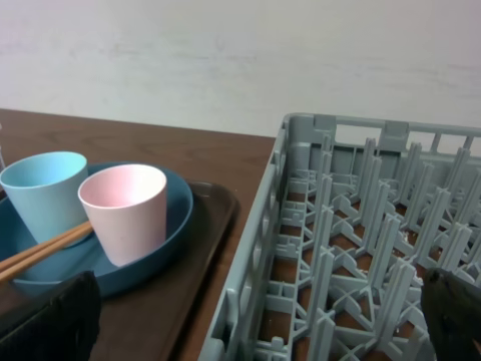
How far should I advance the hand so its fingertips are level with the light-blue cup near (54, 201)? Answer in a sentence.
Moving straight along its axis, the tool tip reaches the level of the light-blue cup near (54, 201) after 18.8 cm.
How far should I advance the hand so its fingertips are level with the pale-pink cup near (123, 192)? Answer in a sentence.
Moving straight along its axis, the tool tip reaches the level of the pale-pink cup near (123, 192) after 21.7 cm.
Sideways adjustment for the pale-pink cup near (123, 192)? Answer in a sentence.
The lateral move that lines the hand up with the pale-pink cup near (123, 192) is 13.1 cm to the left.
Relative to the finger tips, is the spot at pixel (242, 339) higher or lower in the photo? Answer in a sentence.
In the photo, the spot at pixel (242, 339) appears lower than the finger tips.
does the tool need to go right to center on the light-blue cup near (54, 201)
No.
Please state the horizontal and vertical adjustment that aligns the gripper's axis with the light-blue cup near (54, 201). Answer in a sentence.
Move the gripper 18.4 cm to the left and 7.0 cm down.
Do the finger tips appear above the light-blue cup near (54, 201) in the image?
No.
